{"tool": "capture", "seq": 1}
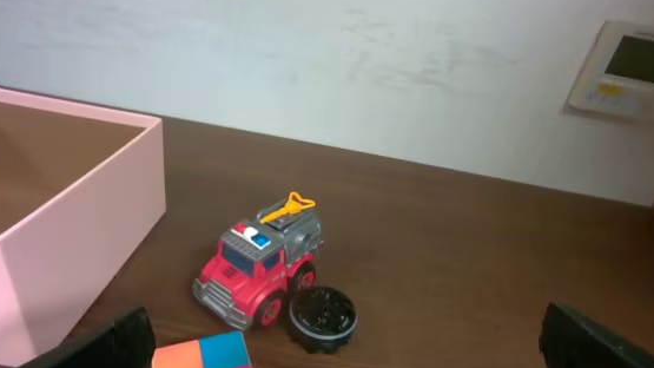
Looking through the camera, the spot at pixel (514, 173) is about 625 mm away.
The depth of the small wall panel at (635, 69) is 510 mm.
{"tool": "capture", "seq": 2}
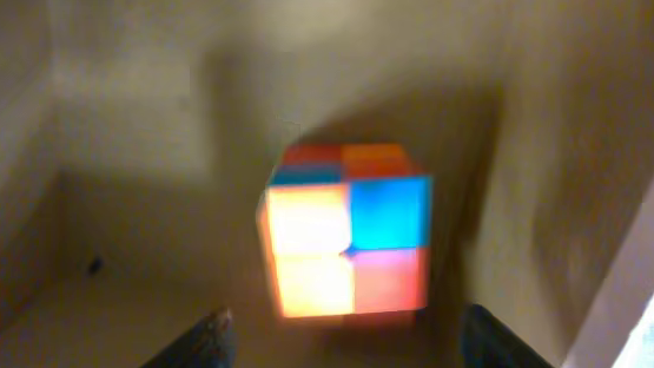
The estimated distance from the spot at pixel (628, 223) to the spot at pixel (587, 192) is 15 mm.
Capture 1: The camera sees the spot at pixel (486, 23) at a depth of 518 mm.
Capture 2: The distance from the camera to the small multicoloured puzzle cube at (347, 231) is 121 mm.
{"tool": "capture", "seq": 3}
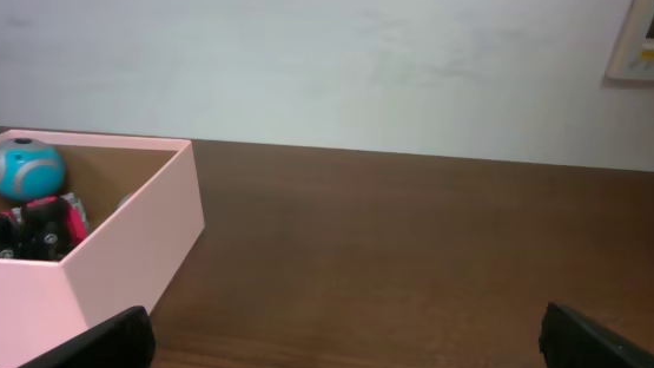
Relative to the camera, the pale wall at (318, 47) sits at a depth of 561 mm.
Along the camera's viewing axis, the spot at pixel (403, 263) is 380 mm out.
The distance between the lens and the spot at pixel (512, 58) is 533 mm.
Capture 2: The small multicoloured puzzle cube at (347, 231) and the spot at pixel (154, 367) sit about 69 mm from each other.
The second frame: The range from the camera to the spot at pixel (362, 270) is 127 mm.
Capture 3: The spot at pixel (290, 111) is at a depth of 613 mm.
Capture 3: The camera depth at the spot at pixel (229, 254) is 388 mm.
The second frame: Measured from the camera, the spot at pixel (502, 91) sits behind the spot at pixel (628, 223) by 74 mm.
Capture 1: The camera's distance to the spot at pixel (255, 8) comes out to 540 mm.
